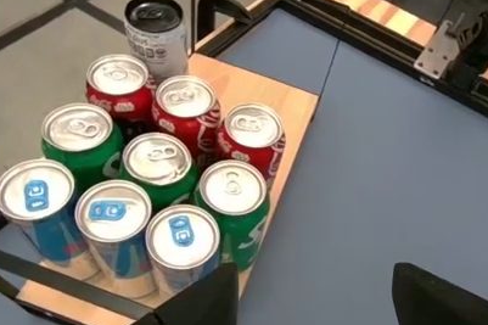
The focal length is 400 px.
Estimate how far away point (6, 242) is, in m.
0.433
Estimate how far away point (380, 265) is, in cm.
50.8
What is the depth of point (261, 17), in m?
0.707
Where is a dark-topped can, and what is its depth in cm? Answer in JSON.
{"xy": [156, 33], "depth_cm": 36.0}
